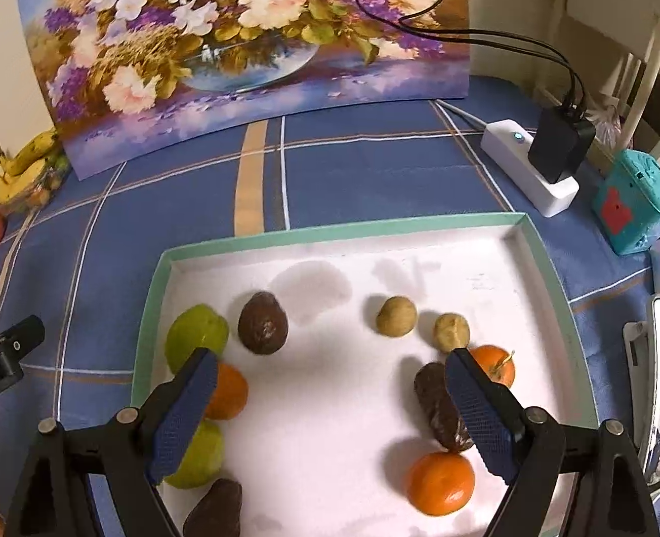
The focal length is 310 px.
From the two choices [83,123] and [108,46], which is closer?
[108,46]

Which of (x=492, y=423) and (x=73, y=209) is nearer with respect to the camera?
(x=492, y=423)

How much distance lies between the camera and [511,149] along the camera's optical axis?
25.7 cm

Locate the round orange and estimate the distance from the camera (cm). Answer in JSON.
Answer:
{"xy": [441, 482], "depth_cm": 12.3}

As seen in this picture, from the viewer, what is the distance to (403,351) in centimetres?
19.4

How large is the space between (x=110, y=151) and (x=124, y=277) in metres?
0.231

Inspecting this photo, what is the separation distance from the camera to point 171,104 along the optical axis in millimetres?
317

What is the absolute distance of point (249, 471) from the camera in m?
0.160

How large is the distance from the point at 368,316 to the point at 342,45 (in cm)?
30.6

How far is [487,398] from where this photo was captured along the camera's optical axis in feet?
0.244

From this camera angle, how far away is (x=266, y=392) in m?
0.188

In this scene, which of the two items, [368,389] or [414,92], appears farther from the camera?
[414,92]

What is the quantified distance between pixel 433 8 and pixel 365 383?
0.404m

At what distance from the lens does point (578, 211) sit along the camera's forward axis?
24.2 centimetres

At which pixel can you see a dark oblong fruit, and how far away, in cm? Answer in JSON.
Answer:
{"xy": [438, 408], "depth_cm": 14.9}

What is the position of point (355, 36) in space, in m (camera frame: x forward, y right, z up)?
(0.288, 0.030, 0.271)

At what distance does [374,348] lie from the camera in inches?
7.77

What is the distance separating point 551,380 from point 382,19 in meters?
0.395

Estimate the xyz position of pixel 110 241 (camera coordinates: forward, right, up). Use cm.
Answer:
(27.3, -23.6, 2.8)
